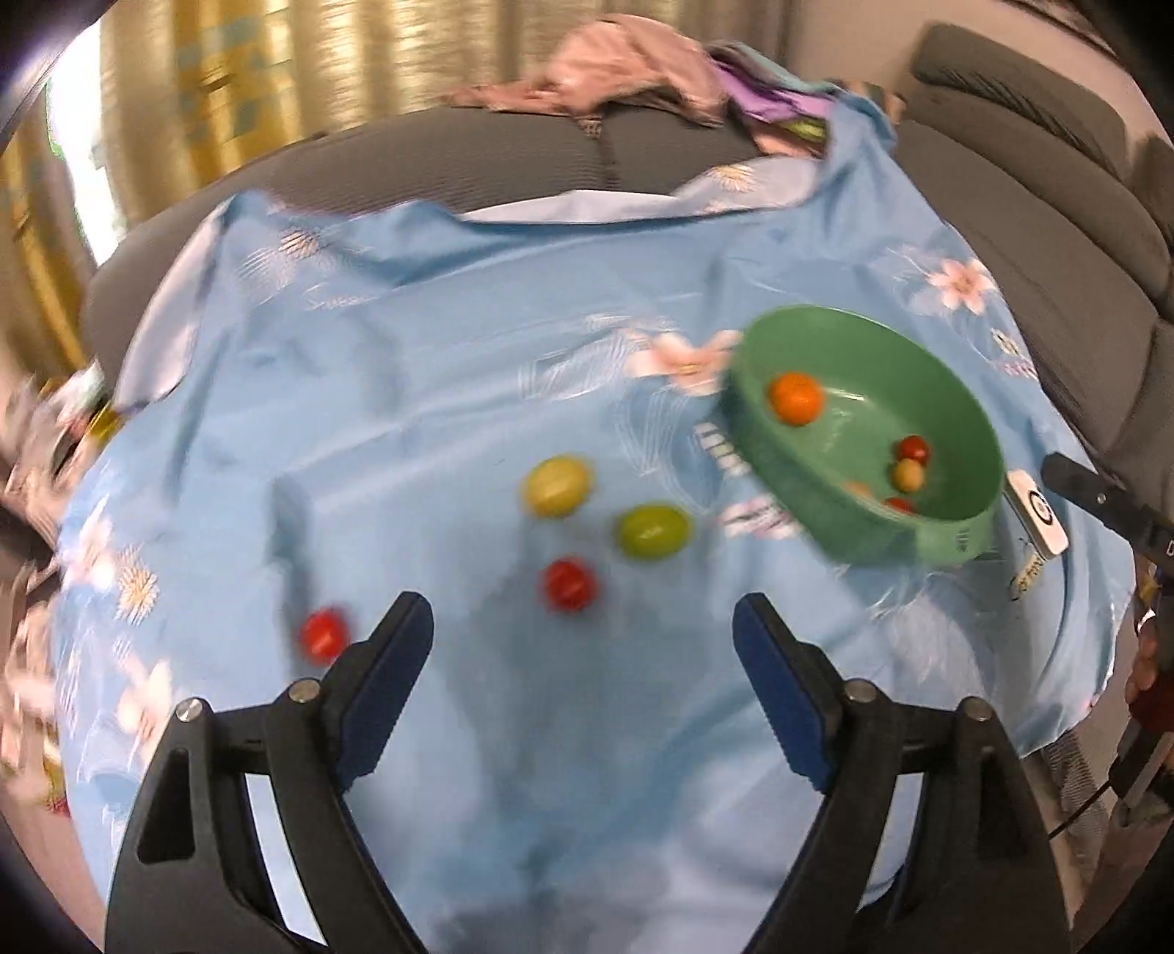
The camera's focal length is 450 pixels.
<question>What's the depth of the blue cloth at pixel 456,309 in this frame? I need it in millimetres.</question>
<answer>Around 417 mm</answer>
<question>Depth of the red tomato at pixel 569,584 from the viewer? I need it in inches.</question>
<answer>Around 9 in</answer>
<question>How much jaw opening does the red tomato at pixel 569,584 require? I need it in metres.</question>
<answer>Around 0.03 m</answer>
